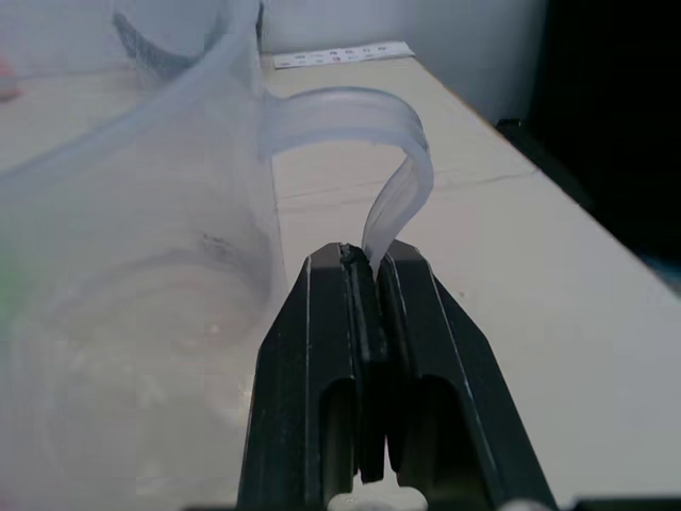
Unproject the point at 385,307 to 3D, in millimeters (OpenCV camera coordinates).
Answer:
(7, 9, 68)

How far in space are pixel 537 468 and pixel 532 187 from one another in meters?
0.31

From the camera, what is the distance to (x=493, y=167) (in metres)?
0.35

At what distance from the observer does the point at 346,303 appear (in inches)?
2.60

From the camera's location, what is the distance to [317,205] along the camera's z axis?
28.3cm

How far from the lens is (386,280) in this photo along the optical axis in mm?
70

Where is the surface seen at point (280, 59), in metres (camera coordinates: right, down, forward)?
(-0.087, -0.277, 0.596)

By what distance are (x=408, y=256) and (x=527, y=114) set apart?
897mm

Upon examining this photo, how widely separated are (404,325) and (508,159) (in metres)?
0.34

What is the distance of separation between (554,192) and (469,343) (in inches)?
11.90

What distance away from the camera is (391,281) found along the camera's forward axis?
0.227ft

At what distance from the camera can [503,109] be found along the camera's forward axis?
0.84 metres

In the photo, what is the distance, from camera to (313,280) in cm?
7.1

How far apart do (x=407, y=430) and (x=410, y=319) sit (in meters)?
0.02

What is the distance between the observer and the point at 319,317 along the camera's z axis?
64 millimetres

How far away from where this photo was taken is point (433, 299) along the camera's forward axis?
67 millimetres

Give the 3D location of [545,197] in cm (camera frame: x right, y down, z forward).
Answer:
(15.4, -4.2, 31.3)
